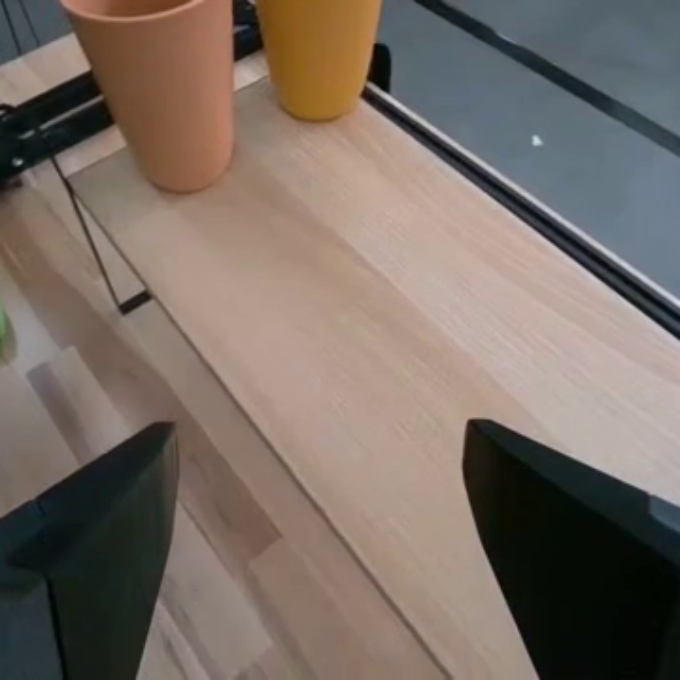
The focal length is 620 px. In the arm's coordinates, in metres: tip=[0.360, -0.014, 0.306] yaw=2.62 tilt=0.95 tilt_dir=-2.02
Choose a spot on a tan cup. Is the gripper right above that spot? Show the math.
Tan cup: at (155, 44)
Where the gripper would land: (343, 618)
Error right in the picture: about -0.074 m
Error up in the picture: about 0.232 m
Picture right, in the arm's axes = (cos(yaw), sin(yaw)) = (cos(2.62), sin(2.62)) = (-0.867, 0.498)
Picture up, in the arm's axes = (-sin(yaw), cos(yaw)) = (-0.498, -0.867)
Move = error right * picture right + error up * picture up = -0.074 * (-0.867, 0.498) + 0.232 * (-0.498, -0.867) = (-0.051, -0.238) m
Target = tip + move = (0.360, -0.014) + (-0.051, -0.238) = (0.309, -0.252) m
Distance to move = sqrt((-0.051)^2 + (-0.238)^2) = 0.243 m
Lined up (within 0.02 m)? 0.243 >= 0.02, so no
